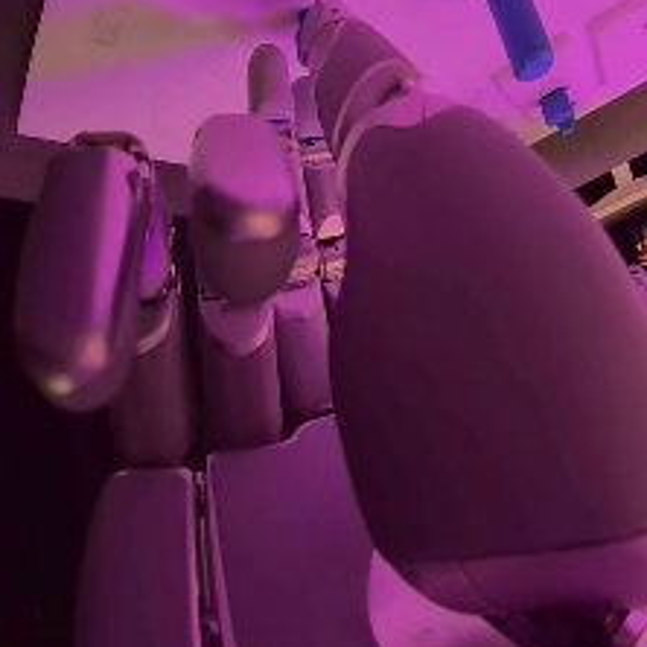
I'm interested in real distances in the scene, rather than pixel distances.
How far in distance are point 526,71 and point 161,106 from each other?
167mm

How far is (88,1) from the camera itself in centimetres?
10.9

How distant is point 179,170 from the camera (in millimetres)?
235

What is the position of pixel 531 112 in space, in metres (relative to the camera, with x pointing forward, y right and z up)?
(0.246, 0.157, 0.122)

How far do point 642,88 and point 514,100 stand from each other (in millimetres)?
195

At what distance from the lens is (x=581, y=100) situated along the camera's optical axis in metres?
0.246

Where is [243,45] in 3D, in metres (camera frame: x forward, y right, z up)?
(0.147, -0.038, 0.091)

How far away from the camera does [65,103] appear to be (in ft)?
0.514

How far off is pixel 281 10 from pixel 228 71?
0.040m

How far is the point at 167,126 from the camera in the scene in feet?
0.633

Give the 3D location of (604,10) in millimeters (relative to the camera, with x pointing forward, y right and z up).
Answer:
(150, 159, 136)

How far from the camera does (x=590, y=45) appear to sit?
17.8 centimetres

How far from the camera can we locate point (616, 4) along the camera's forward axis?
145 millimetres

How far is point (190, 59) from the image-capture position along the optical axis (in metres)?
0.150

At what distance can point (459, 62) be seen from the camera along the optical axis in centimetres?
18.3
